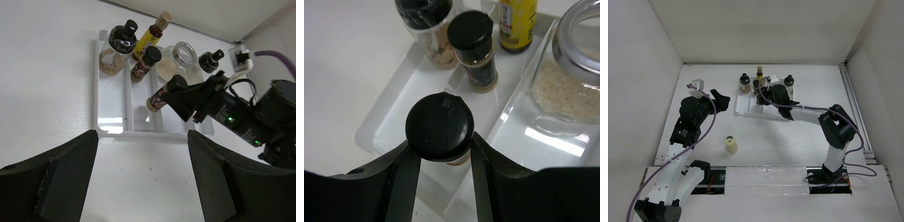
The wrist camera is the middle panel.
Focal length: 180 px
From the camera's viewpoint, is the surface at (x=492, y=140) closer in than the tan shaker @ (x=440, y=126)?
No.
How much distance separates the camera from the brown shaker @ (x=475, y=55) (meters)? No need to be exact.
0.17m.
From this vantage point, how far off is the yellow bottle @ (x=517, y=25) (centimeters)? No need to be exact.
20cm.
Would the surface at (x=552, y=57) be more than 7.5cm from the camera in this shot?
Yes.
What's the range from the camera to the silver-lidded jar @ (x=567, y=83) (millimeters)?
177mm.
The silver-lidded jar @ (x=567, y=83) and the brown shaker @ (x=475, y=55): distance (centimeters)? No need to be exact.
9cm.
